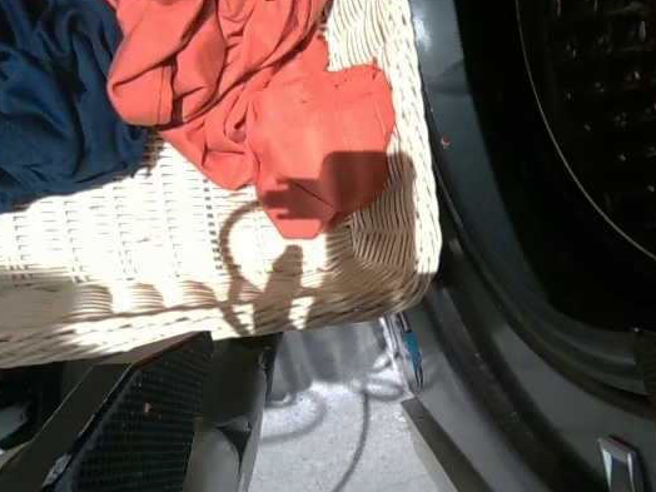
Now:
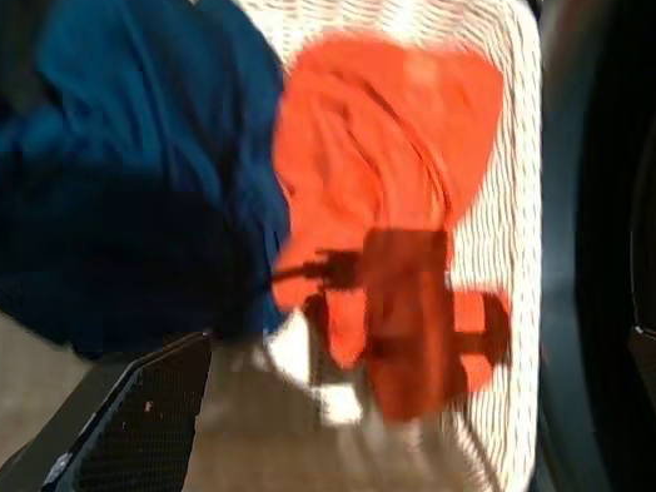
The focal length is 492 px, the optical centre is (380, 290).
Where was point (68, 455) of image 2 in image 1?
on the gripper
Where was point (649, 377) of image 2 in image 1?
on the gripper
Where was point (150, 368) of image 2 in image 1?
on the gripper
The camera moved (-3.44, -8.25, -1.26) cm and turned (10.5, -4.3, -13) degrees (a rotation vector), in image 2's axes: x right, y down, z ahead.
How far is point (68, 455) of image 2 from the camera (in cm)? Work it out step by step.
Match in image 1: it moves with the camera, so can't triangulate
Depth by eye ≈ 6.5 cm
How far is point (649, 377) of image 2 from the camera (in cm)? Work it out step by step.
Match in image 1: it moves with the camera, so can't triangulate
Depth by eye ≈ 9.6 cm
